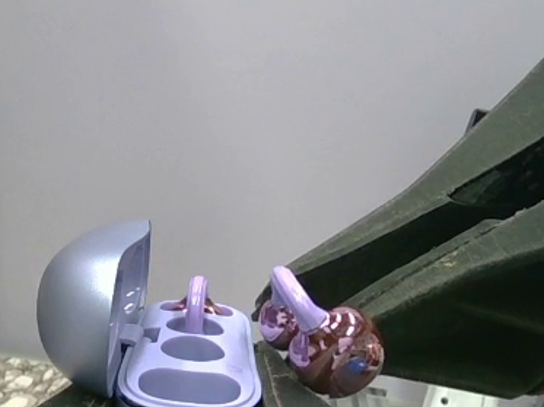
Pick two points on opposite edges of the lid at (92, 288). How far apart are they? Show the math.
Actual size ~ 3.4 cm
Opposite edges: (63, 371), (117, 223)
Size in the image = sqrt((117 - 63)**2 + (371 - 223)**2) = 158 px
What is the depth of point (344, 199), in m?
0.673
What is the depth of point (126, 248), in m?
0.116
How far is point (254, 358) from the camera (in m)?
0.129
